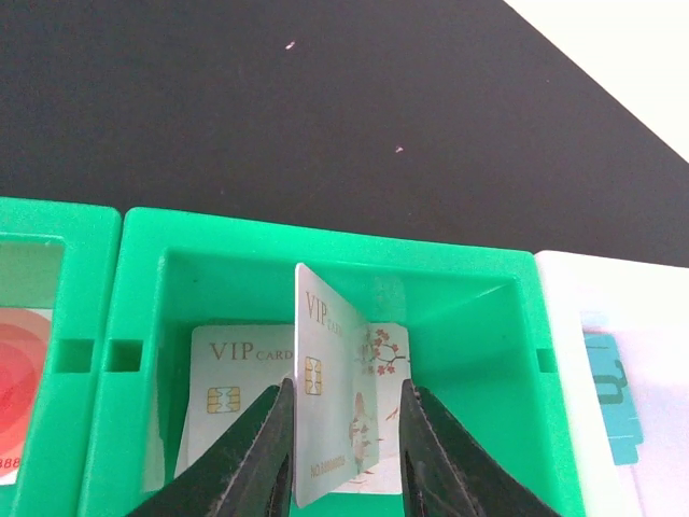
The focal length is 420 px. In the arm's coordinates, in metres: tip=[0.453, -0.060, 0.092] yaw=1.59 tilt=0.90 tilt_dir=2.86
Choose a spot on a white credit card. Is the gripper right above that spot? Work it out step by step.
White credit card: at (336, 415)
Going straight down, the gripper lands at: (329, 411)
Error right in the picture: about 0.006 m
Error up in the picture: about 0.000 m
Picture right, in the arm's axes = (cos(yaw), sin(yaw)) = (cos(1.59), sin(1.59)) = (-0.019, 1.000)
Picture up, in the arm's axes = (-sin(yaw), cos(yaw)) = (-1.000, -0.019)
Move = error right * picture right + error up * picture up = 0.006 * (-0.019, 1.000) + 0.000 * (-1.000, -0.019) = (0.000, 0.006) m
New position = tip + move = (0.453, -0.060) + (0.000, 0.006) = (0.453, -0.054) m
Length of the move = sqrt(0.000^2 + 0.006^2) = 0.006 m
Lined up (within 0.02 m)? 0.006 < 0.02, so yes
